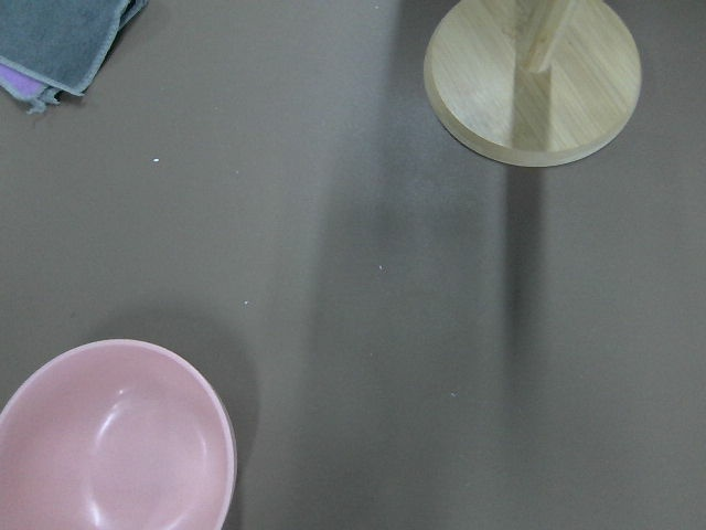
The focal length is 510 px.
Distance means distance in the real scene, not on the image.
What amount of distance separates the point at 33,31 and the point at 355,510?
42.9 cm

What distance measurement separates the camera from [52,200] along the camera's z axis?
36.9 cm

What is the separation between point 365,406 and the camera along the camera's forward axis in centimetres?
31.2

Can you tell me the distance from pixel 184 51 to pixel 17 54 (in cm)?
13.2

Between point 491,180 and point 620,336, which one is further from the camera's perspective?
point 491,180

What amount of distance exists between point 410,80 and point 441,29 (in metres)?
0.043

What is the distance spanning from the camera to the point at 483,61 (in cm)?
36.1

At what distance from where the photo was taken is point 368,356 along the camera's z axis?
321mm

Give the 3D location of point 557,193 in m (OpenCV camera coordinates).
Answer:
(0.135, -0.046, 0.340)

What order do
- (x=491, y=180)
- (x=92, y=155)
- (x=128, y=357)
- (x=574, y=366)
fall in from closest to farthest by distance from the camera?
(x=128, y=357) < (x=574, y=366) < (x=491, y=180) < (x=92, y=155)

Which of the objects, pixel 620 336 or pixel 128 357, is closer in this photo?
pixel 128 357

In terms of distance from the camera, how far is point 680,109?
349 millimetres

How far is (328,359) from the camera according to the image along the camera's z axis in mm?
322

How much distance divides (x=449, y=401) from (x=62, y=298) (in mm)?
267

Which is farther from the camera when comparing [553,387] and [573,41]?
[573,41]

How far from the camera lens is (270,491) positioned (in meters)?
0.303

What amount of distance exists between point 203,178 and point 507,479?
0.279m

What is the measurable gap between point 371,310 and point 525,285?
3.92 inches

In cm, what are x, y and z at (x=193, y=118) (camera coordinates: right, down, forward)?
(-11.9, -10.7, 37.9)

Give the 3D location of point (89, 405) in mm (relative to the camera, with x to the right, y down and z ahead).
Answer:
(-160, 86, 308)

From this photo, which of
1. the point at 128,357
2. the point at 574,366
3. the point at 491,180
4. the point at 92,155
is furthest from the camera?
the point at 92,155

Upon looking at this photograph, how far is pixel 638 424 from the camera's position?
297 mm

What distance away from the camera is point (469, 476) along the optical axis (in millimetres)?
297
